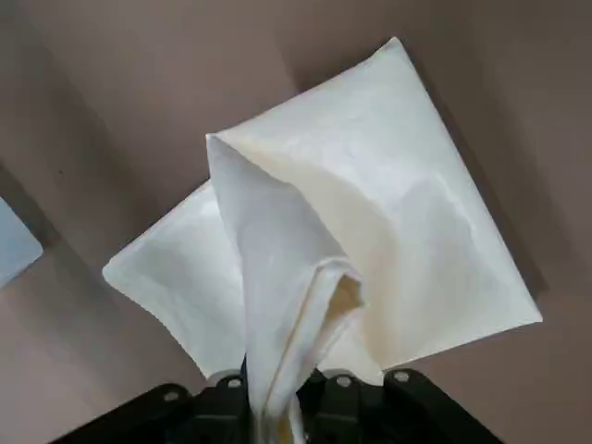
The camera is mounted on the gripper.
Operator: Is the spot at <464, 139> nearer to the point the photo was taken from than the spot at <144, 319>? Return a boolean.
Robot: True
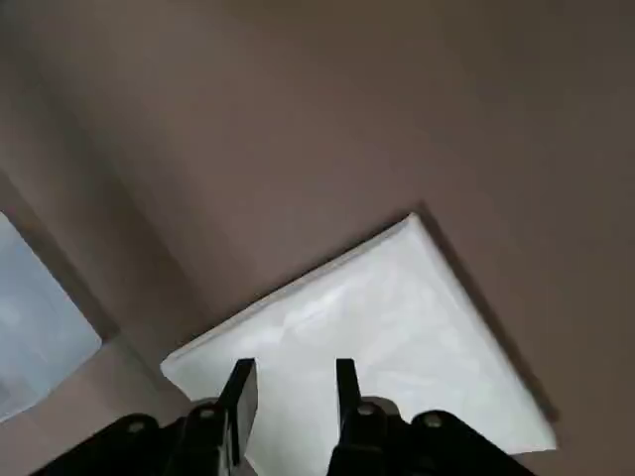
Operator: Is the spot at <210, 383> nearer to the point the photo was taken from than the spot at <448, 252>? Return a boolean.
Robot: False
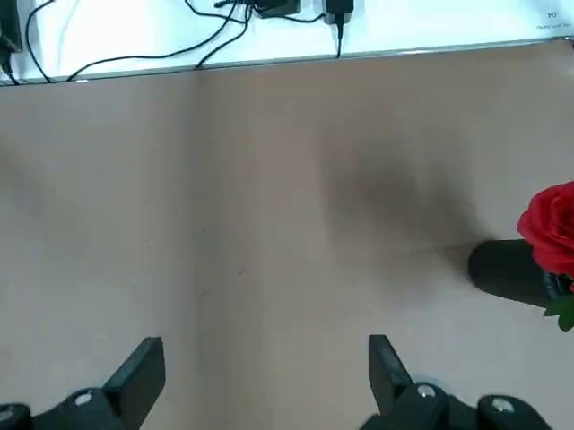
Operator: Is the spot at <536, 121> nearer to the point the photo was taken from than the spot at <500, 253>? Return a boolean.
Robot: False
